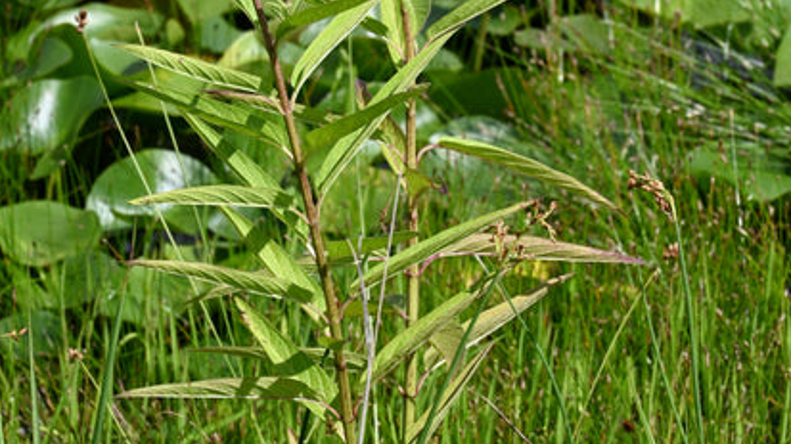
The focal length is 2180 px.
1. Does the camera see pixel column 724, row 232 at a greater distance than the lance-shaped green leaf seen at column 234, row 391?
yep
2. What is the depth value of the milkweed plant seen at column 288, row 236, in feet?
about 4.3ft
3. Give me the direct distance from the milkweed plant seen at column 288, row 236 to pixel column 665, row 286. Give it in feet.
about 1.8ft
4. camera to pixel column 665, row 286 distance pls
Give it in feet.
about 5.9ft
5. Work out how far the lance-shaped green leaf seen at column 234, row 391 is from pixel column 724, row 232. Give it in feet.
about 2.6ft
